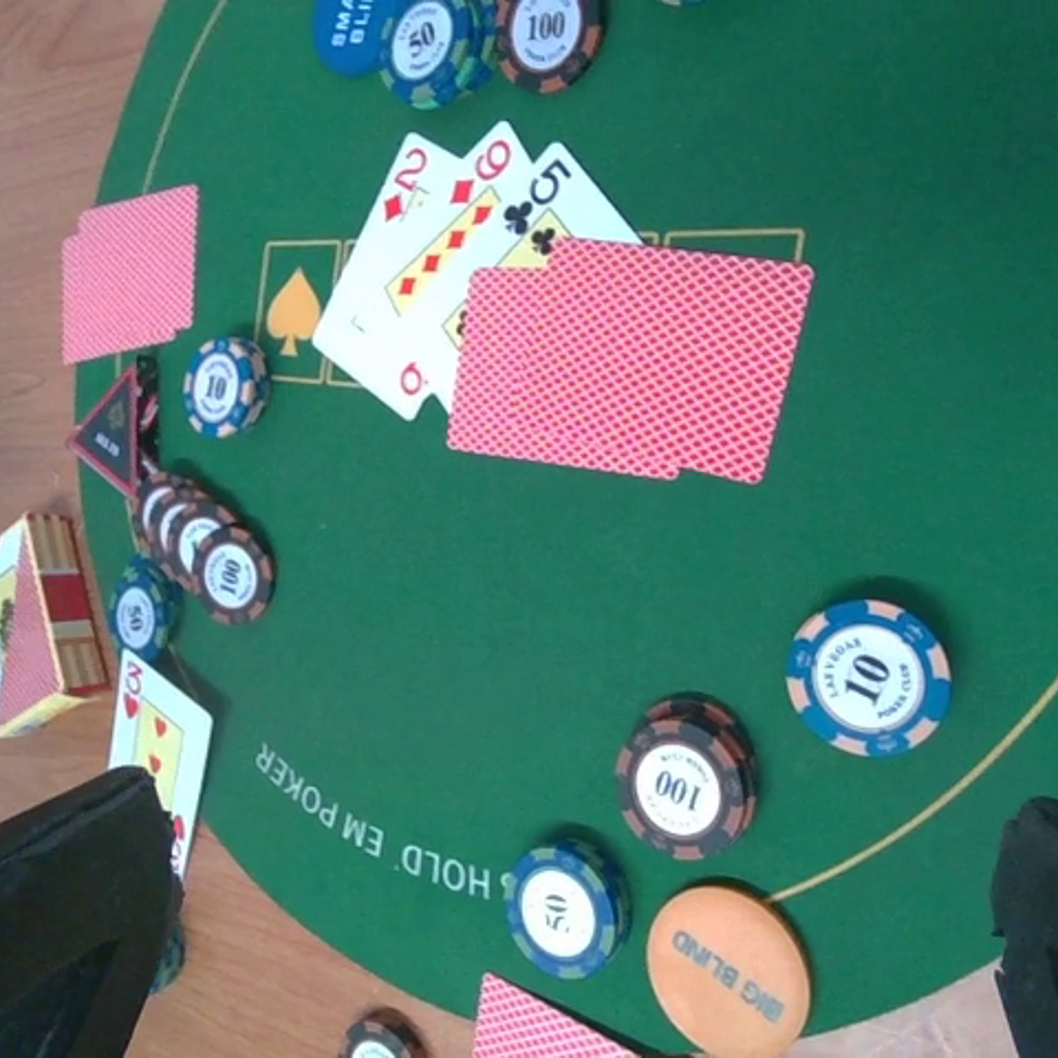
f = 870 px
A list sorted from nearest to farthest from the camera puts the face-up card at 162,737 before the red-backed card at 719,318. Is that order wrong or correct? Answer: wrong
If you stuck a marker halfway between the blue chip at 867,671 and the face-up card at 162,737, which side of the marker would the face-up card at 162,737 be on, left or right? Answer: left
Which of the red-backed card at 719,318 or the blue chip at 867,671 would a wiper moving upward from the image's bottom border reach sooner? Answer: the blue chip
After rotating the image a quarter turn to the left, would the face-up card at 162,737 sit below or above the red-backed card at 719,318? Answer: below
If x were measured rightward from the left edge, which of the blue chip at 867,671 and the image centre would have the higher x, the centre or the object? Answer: the object
